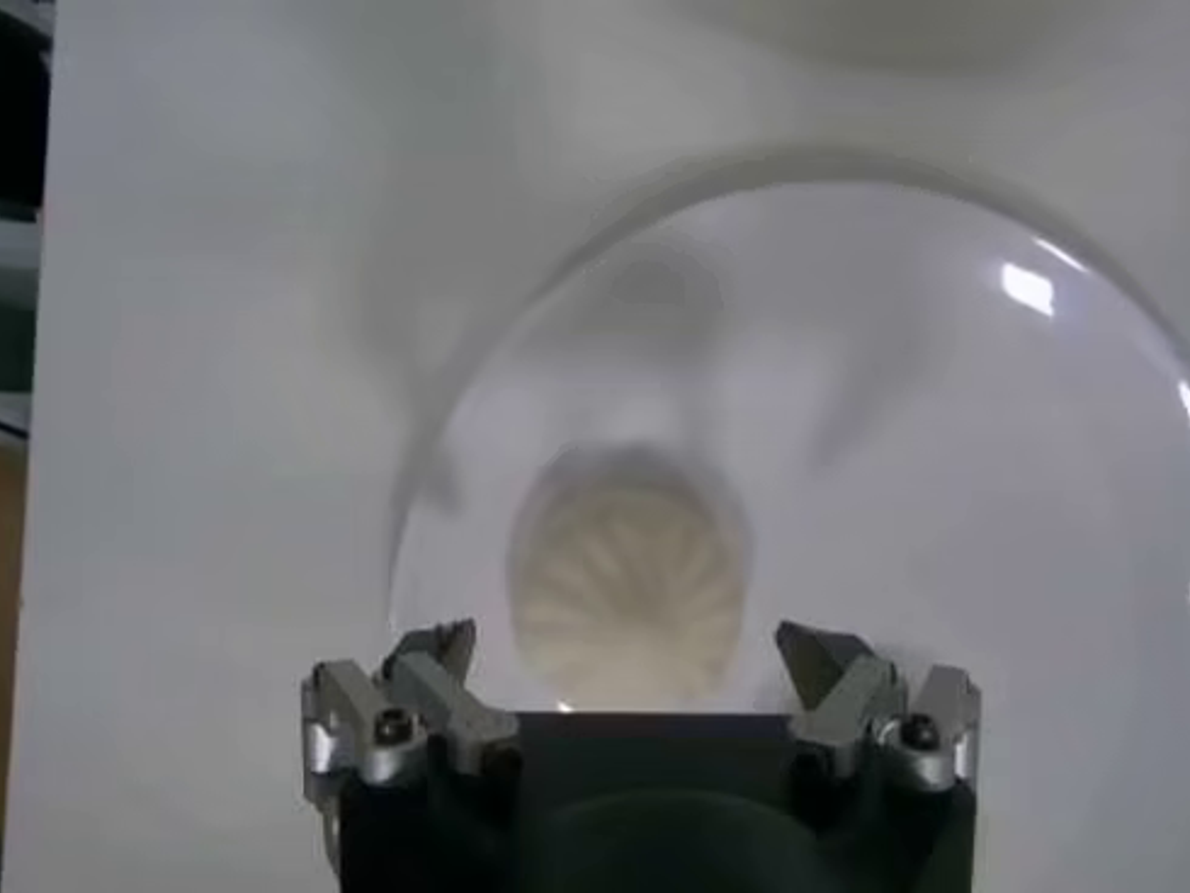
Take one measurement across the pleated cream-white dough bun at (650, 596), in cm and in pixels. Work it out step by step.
True size ~ 8.3 cm
Edges: (511, 596), (741, 596)
Size in the image = 741 - 511 = 230 px
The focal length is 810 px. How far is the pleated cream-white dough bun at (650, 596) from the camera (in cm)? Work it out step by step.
Distance = focal length * true size / size in the image = 810 * 8.3 / 230 = 29.2 cm
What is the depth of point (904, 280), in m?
0.293
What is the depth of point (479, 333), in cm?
29.3
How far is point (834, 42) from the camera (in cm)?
30.2
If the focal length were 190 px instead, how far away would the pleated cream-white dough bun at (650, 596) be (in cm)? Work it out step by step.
Distance = focal length * true size / size in the image = 190 * 8.3 / 230 = 6.9 cm
